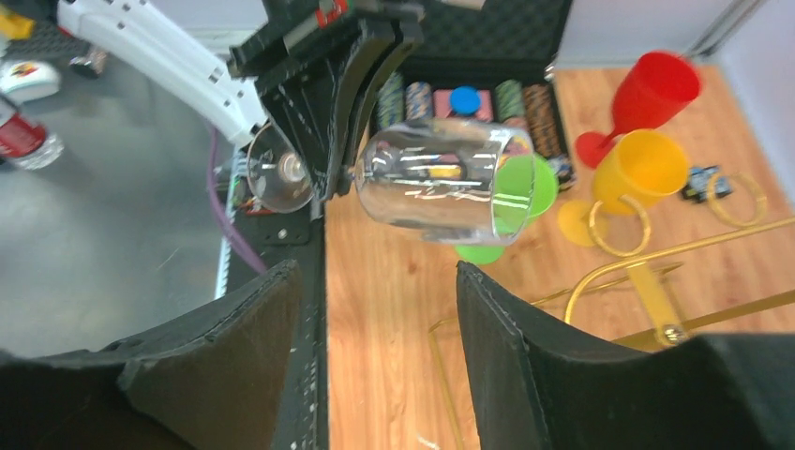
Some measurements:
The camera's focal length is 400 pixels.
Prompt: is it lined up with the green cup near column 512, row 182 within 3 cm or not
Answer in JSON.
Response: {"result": false}

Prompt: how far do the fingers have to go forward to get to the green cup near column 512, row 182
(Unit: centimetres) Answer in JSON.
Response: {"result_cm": 6}

